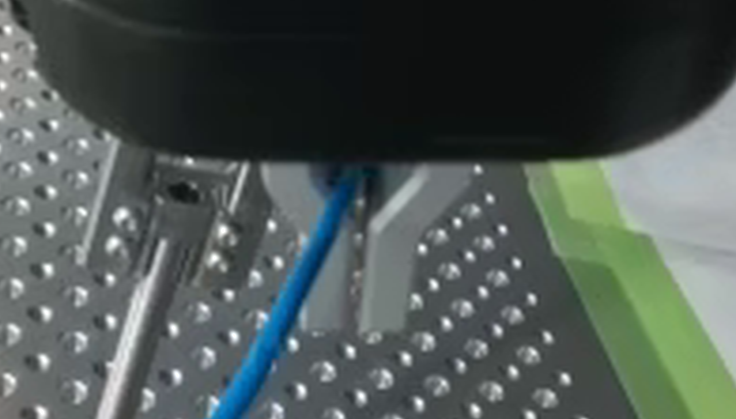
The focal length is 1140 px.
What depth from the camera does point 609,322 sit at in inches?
17.29

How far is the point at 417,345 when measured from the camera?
15.35 inches

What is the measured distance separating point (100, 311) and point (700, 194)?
1.025ft

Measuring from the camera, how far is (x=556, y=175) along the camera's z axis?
1.683 feet

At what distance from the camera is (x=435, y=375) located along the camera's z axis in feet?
1.253

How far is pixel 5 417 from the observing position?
307 millimetres

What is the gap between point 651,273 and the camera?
0.476 meters

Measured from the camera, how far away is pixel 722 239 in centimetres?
52.1

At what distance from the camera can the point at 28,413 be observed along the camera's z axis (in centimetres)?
31.3

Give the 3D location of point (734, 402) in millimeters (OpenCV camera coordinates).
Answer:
(132, 70, 427)

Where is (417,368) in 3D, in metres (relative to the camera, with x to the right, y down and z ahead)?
(0.016, 0.053, 0.381)

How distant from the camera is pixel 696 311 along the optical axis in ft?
1.529

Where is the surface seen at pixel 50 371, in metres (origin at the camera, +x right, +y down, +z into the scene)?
(-0.092, 0.047, 0.324)
